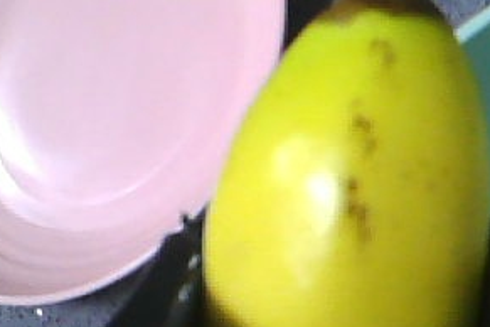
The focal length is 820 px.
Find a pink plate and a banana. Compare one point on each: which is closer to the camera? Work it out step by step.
Pink plate: at (86, 44), depth ≈ 36.1 cm
Banana: at (349, 221), depth ≈ 8.7 cm
Compare the depths: 8.7 < 36.1
Closer: banana
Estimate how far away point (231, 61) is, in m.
0.32
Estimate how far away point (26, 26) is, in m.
0.38
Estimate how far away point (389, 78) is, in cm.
9.3
